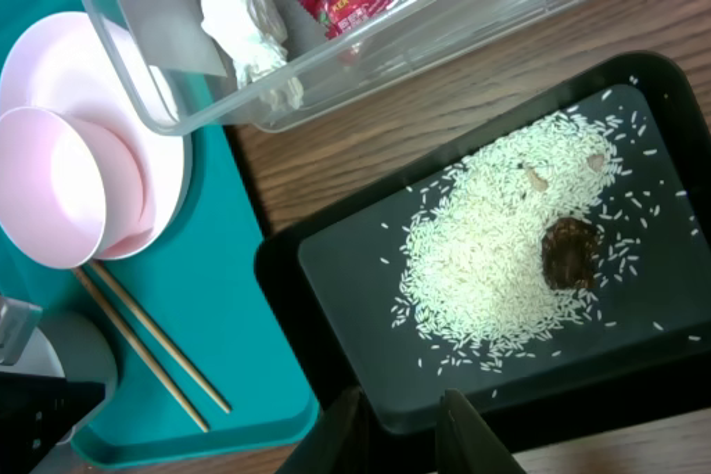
To point right at the white plate seen at column 60, row 78, I need to shift 27.6 cm to the left and 4.6 cm up.
The gripper's remaining advance to be level with the white plate seen at column 60, row 78 is 31.0 cm.
The axial distance from the jaws to the pink dish seen at column 63, row 179 is 29.1 cm.
To grasp the pink dish seen at column 63, row 179, the jaws have to slide left.
Only counting the approach direction, the black tray seen at column 632, row 376 is forward of the fingertip plane by 14.9 cm.
